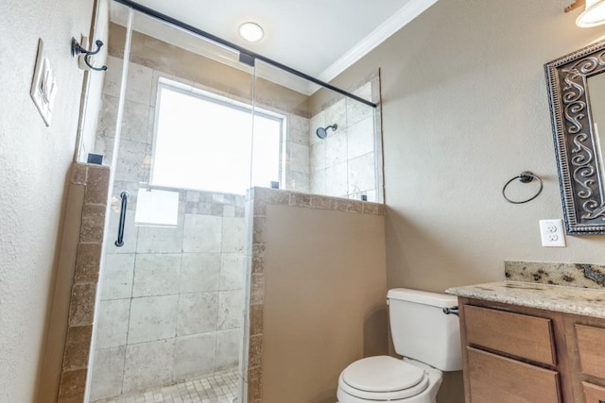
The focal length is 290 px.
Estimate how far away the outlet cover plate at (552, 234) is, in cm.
129.5
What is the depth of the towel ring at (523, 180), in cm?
139.6
